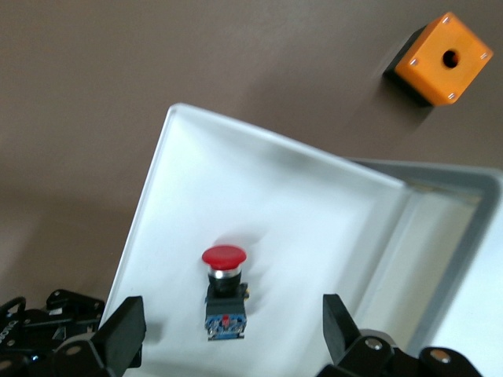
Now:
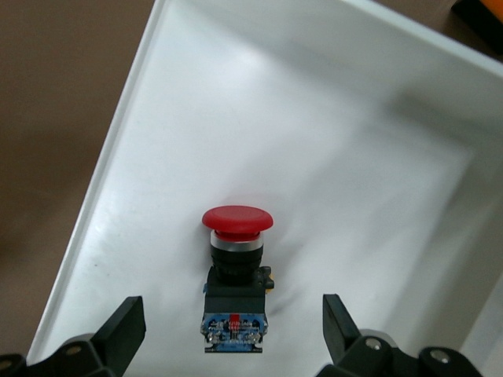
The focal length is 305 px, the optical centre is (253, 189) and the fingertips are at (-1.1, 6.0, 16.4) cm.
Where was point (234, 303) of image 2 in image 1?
[225, 308]
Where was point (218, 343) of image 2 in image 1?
[216, 334]
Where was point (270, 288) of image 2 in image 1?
[247, 297]
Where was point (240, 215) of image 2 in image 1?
[226, 254]
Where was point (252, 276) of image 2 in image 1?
[235, 291]
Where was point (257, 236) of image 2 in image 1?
[237, 266]
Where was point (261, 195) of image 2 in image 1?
[240, 237]
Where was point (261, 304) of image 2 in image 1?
[242, 307]
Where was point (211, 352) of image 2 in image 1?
[211, 340]
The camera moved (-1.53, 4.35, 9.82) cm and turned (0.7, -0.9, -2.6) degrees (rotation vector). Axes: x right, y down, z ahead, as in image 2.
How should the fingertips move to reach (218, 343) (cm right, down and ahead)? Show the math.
Same point in image 1: (216, 334)
Lens distortion: small
With the camera's turn undone = (216, 334) rotated by (-0.7, 0.9, 2.6) degrees = (214, 337)
Parallax in y = 337 - 343 = -6 px, too small to triangulate
Estimated depth ≈ 17.4 cm
Right of the camera = (x - centre x) * depth / focal length = (218 - 253) * 17.4 / 305 = -2.0 cm
Down from the camera = (y - centre y) * depth / focal length = (343 - 189) * 17.4 / 305 = 8.8 cm
From the fingertips = (right, down, depth) - fingertips = (-2.0, 8.8, 17.4) - (-1.1, 6.0, 16.4) = (-0.9, 2.8, 1.0) cm
Between the fingers? no
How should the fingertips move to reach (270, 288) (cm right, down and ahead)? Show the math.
Same point in image 1: (247, 297)
Lens distortion: small
With the camera's turn undone = (247, 297) rotated by (-0.7, 0.9, 2.6) degrees = (247, 301)
Parallax in x = 247 - 270 = -23 px
Pixels from centre = 247 - 253 = -6 px
Depth = (focal length * move right - pixels from centre * move ahead) / parallax = (305 * (-1.53) - (-6) * 9.82) / (-23) = (-466.65 - (-58.92)) / (-23) = -407.73 / (-23) = 17.7 cm
Right of the camera = (x - centre x) * depth / focal length = (270 - 253) * 17.7 / 305 = 1.0 cm
Down from the camera = (y - centre y) * depth / focal length = (288 - 189) * 17.7 / 305 = 5.7 cm
From the fingertips = (right, down, depth) - fingertips = (1.0, 5.7, 17.7) - (-1.1, 6.0, 16.4) = (2.1, -0.3, 1.3) cm
Between the fingers? maybe
